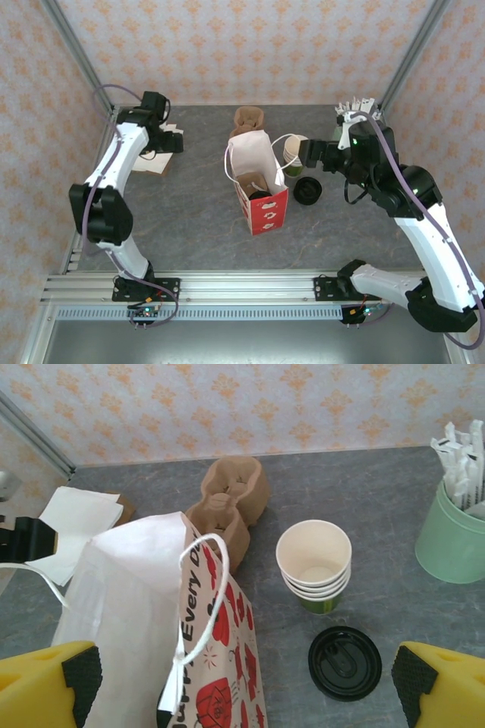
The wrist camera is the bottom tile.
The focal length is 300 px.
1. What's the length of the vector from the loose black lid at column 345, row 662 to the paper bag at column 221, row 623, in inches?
7.6 in
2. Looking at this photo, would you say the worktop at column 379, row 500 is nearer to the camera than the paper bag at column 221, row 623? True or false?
False
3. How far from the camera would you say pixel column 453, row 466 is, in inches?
11.8 in
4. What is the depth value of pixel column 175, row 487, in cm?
71.3 cm
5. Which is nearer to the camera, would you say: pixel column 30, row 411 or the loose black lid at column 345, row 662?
The loose black lid at column 345, row 662
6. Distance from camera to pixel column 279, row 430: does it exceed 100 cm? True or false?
False
